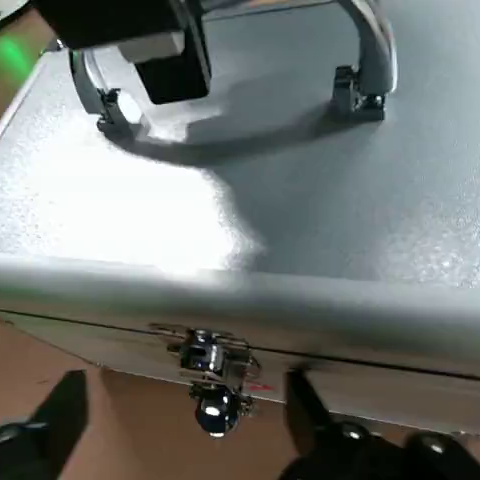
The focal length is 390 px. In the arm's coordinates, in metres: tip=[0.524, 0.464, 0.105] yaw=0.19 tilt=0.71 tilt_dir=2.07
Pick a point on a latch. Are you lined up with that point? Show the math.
Latch: at (212, 359)
Spot straight below the gripper: (189, 377)
Error right in the image ≈ 0.017 m
Error up in the image ≈ -0.001 m
Image right, in the arm's axes = (cos(yaw), sin(yaw)) = (cos(0.19), sin(0.19)) = (0.982, 0.189)
Image up, in the arm's axes = (-sin(yaw), cos(yaw)) = (-0.189, 0.982)
Move = error right × image right + error up × image up = 0.017 × (0.982, 0.189) + (-0.001) × (-0.189, 0.982) = (0.017, 0.002) m
New position = tip + move = (0.524, 0.464) + (0.017, 0.002) = (0.541, 0.466) m
Length of the move = √(0.017² + 0.002²) = 0.017 m
Lined up (within 0.02 m)? 0.017 < 0.02, so yes
